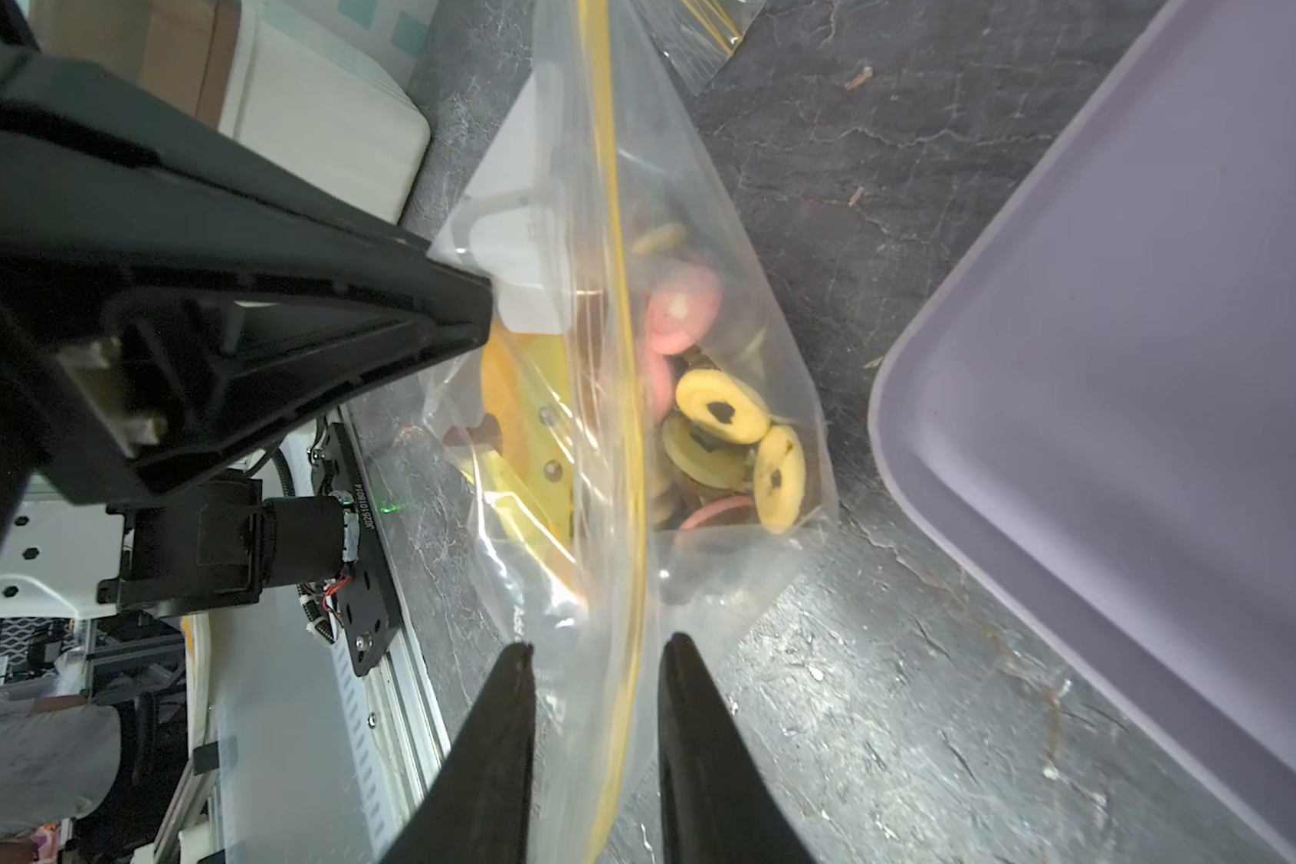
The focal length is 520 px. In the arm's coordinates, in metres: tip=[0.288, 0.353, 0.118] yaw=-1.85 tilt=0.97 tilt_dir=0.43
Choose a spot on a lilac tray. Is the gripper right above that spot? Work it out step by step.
Lilac tray: pixel (1104, 415)
Where the gripper would land: (817, 606)
Error right in the picture ~ 0.076 m
Error up in the picture ~ 0.051 m
Picture right, in the arm's axes = (cos(yaw), sin(yaw)) = (cos(-1.85), sin(-1.85)) = (-0.276, -0.961)
Picture up, in the arm's axes = (-sin(yaw), cos(yaw)) = (0.961, -0.276)
Move = error right * picture right + error up * picture up = 0.076 * (-0.276, -0.961) + 0.051 * (0.961, -0.276) = (0.028, -0.087) m
Target = tip + move = (0.288, 0.353) + (0.028, -0.087) = (0.316, 0.266) m
Distance to move = sqrt(0.028**2 + (-0.087)**2) = 0.091 m
Lined up (within 0.02 m)? 0.091 >= 0.02, so no
